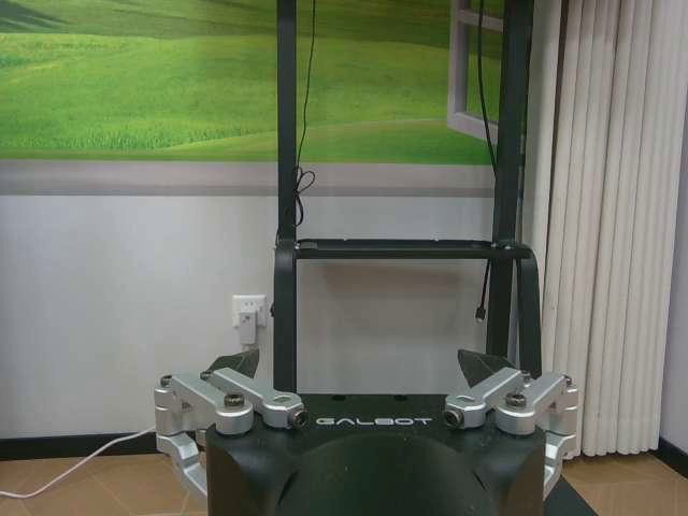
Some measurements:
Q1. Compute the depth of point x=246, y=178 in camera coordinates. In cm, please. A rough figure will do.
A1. 104 cm

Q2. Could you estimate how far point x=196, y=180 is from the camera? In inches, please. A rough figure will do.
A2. 40 in

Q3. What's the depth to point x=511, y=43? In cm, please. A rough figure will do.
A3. 93 cm

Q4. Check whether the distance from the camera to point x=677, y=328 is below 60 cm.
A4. no

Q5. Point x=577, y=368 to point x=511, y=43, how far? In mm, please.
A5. 791 mm

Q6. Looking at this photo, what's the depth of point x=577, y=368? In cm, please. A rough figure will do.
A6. 104 cm

